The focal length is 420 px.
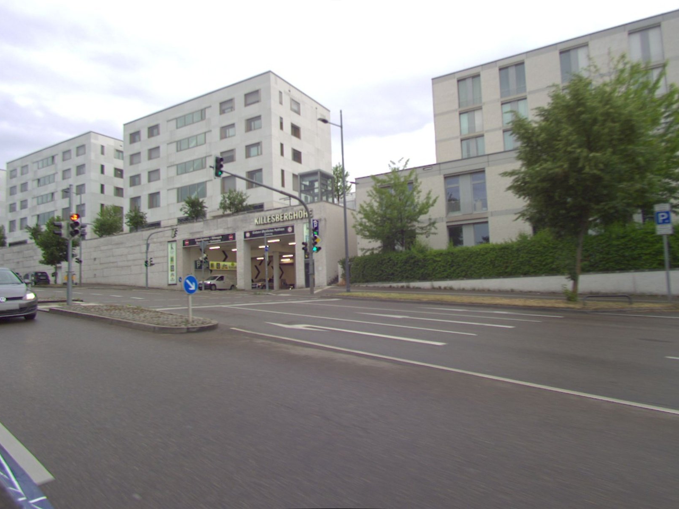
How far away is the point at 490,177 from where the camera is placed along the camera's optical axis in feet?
95.7

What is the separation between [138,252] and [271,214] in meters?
19.3

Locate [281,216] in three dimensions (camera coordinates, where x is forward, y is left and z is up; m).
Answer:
(37.83, 5.20, 3.26)

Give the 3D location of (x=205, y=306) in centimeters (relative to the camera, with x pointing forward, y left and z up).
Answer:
(1551, 492, -187)

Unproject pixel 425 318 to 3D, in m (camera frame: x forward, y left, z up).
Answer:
(11.51, -2.33, -1.68)

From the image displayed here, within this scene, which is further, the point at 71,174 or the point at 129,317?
the point at 71,174

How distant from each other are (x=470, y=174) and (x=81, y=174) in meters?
59.9

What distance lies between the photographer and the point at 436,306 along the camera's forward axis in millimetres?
16024

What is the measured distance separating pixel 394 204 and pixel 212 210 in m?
28.9

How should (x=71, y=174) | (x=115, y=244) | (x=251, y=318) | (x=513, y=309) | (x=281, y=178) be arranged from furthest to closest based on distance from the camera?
(x=71, y=174), (x=115, y=244), (x=281, y=178), (x=513, y=309), (x=251, y=318)

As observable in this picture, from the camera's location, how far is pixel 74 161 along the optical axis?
64.4 metres

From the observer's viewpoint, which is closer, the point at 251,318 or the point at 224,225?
the point at 251,318

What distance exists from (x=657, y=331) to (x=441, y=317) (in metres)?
4.88

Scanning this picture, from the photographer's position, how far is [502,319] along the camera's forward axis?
11.2 meters

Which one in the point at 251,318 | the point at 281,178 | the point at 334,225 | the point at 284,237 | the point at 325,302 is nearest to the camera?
the point at 251,318

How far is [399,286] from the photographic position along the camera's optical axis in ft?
85.1

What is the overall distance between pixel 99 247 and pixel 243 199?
73.6 ft

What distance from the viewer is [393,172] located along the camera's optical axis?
1294 inches

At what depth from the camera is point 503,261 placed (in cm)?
2182

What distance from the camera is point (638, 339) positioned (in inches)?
307

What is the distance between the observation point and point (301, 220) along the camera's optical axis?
1454 inches

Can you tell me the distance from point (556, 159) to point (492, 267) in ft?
30.7
